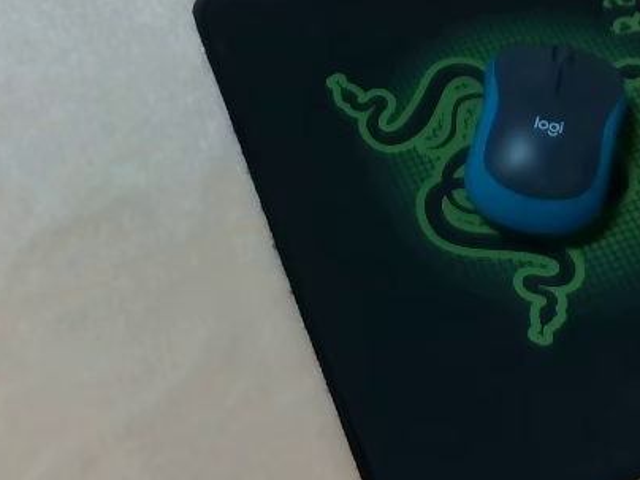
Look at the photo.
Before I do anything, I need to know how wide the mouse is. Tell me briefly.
For the mouse, the width is 52 millimetres.
